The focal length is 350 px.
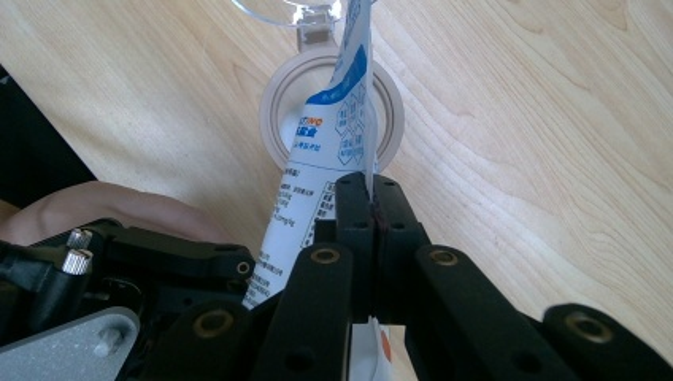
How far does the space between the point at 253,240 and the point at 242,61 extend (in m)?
0.144

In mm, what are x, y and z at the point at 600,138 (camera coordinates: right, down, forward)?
(229, -44, 295)

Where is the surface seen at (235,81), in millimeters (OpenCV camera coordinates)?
(-80, -87, 276)

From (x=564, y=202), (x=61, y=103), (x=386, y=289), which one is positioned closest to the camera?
(x=386, y=289)

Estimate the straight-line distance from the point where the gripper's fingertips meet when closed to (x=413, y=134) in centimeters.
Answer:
18.9

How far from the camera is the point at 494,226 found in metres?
0.288

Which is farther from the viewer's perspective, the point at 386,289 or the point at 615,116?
the point at 615,116

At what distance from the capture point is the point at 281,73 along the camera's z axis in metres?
0.186

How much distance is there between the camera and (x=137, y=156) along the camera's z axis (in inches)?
10.65

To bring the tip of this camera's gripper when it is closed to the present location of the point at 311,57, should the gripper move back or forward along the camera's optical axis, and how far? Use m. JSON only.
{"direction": "forward", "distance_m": 0.075}

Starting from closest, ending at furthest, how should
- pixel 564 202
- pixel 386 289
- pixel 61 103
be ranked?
pixel 386 289 → pixel 61 103 → pixel 564 202

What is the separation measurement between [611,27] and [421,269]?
35.5 centimetres

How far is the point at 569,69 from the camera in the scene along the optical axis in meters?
0.295

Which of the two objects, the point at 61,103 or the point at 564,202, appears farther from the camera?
the point at 564,202

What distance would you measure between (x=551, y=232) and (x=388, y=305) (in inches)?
10.56

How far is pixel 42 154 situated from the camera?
273mm

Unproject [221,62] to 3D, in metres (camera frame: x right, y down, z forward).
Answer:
(-0.092, -0.102, 0.276)

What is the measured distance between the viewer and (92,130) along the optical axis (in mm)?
269

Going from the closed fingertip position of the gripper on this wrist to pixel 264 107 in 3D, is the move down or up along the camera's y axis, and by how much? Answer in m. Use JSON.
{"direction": "up", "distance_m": 0.051}

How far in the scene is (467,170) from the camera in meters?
0.287

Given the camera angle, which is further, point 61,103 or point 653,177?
point 653,177

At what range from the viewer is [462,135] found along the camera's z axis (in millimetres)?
288

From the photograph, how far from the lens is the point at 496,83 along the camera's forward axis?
0.953ft

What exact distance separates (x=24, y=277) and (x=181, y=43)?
0.221 m

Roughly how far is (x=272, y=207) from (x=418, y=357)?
0.215 metres

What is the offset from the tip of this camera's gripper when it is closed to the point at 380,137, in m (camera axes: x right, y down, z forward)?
(0.016, -0.036, 0.079)

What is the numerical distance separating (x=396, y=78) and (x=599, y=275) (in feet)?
0.791
